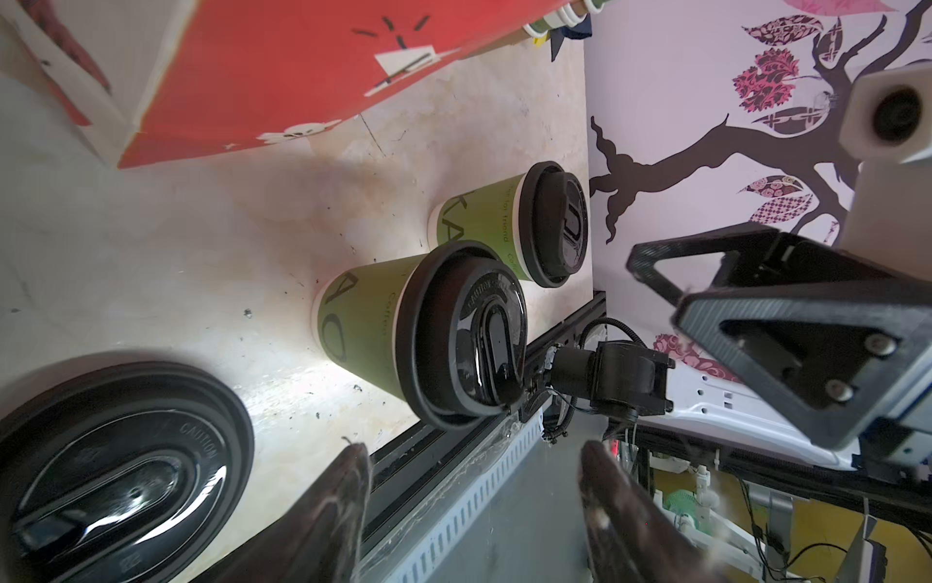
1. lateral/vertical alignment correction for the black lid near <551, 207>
Right: 6 cm, up: 3 cm
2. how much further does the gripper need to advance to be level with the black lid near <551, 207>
15 cm
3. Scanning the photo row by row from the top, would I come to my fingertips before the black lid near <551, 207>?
No
